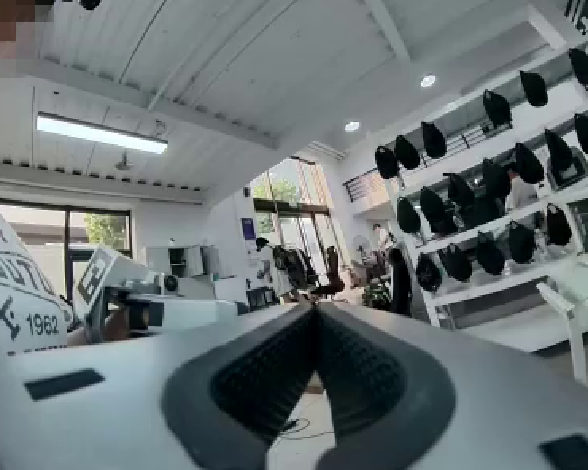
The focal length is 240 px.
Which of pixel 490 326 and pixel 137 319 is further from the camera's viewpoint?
pixel 490 326

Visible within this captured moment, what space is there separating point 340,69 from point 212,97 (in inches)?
52.53

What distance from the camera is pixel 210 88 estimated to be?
1.921m

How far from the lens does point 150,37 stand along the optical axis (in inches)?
49.69

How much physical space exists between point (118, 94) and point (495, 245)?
9.804 ft

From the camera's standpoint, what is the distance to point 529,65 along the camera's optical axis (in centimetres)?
85.0

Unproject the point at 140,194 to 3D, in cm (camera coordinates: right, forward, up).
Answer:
(-233.8, 334.8, 52.5)

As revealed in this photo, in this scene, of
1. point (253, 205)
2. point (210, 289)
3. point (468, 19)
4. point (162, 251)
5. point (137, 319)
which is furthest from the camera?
point (253, 205)

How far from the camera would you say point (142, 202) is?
3.459 m

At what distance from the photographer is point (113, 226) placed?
3306mm

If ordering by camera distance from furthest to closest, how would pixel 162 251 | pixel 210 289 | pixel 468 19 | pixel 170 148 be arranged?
pixel 210 289 > pixel 162 251 > pixel 170 148 > pixel 468 19

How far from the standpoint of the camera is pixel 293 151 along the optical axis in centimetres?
302.9

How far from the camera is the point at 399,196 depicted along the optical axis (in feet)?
5.061

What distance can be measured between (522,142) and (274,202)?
4.660m

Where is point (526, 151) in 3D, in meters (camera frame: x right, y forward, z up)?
(1.386, 0.983, 0.430)

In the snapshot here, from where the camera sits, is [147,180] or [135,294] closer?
[135,294]

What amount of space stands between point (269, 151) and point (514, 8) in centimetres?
330.3

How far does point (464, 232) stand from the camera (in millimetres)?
1310

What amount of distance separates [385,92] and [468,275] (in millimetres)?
1993

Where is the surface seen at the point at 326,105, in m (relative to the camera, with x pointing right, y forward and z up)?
(0.359, 2.474, 1.486)

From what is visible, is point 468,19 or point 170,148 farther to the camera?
point 170,148

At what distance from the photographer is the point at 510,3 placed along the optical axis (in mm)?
1035

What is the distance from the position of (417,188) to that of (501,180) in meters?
0.547
